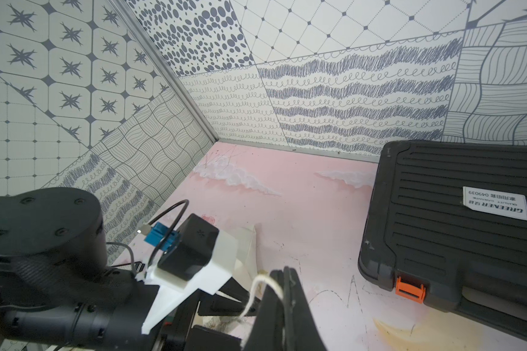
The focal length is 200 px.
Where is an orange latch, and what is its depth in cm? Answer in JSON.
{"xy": [410, 292], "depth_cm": 29.5}
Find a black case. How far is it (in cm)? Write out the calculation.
Pixel: (452, 249)
Edges: (465, 316), (474, 144)
Size in the image = sqrt((474 - 465)**2 + (316 - 144)**2) = 172 px
True size ~ 26.8 cm
Distance = focal length * true size / size in the image = 200 * 26.8 / 172 = 31.2 cm
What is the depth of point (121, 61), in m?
0.629
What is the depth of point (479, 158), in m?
0.359
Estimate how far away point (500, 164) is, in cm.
33.9
